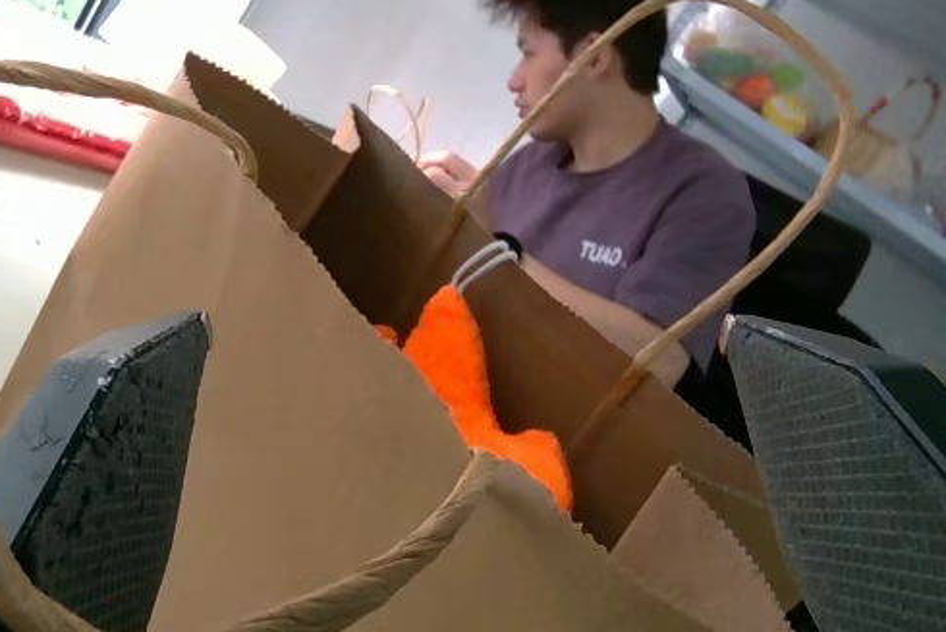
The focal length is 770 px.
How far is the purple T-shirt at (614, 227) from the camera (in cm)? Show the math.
Physical span ≈ 23.1 cm
Opposite edges: (581, 285), (673, 126)
Apparent span = √((673 - 581)² + (285 - 126)²) = 184 px
Depth = focal length · physical span / apparent span = 770 · 23.1 / 184 = 96.7 cm
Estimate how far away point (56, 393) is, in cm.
7.0
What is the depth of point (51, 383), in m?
0.072
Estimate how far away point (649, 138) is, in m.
0.946
